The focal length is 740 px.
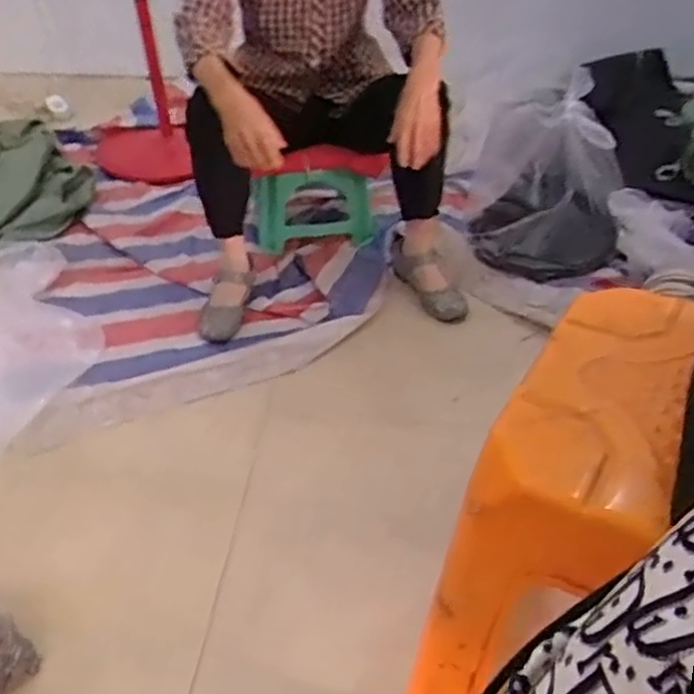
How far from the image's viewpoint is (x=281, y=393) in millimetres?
1284

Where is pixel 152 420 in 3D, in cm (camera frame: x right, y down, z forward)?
(-31.9, 12.1, 121.0)

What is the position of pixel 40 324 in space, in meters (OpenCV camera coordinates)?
(-0.565, -0.042, 1.360)

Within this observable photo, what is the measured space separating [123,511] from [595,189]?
3.479ft

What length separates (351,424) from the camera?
1.25 meters

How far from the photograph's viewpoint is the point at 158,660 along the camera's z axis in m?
1.01

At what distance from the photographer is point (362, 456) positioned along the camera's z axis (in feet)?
4.04

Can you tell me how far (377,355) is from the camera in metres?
1.35

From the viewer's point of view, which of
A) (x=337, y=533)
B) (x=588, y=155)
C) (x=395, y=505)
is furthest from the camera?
(x=588, y=155)

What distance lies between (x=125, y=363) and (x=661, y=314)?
984mm

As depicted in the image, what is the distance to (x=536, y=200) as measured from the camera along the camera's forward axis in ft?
5.01

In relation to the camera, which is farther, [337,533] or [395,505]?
[395,505]

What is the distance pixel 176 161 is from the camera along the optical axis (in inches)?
77.94

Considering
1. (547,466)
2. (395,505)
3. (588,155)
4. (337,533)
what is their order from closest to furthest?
(547,466) → (337,533) → (395,505) → (588,155)

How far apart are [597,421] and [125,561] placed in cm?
79.2

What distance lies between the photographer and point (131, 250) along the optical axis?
1671 millimetres

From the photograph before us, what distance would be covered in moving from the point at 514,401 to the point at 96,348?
1.01 metres

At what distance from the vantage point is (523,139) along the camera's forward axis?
5.233ft

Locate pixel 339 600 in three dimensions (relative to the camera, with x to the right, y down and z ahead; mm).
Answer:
(-9, 311, 904)

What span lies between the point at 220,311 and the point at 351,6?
616mm

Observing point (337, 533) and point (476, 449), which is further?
point (476, 449)

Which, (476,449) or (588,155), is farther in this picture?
(588,155)

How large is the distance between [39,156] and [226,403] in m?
1.16
